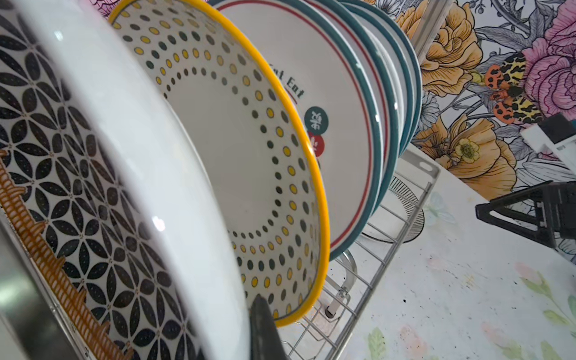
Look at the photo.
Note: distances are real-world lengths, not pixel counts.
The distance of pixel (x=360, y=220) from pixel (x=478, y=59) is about eighty centimetres.
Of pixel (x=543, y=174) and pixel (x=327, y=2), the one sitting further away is pixel (x=543, y=174).
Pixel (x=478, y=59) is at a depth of eighty-two centimetres.
